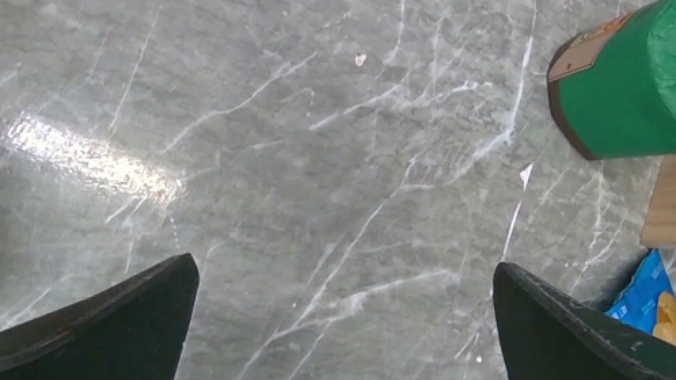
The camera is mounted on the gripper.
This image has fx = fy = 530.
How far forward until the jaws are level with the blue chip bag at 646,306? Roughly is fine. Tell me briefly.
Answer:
148 millimetres ahead.
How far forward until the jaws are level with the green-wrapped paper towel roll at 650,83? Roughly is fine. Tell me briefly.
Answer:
232 millimetres ahead.
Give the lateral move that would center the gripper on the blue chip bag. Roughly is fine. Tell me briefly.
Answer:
Looks like 250 millimetres to the right.
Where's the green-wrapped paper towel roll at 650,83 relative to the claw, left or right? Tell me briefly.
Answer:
The answer is right.
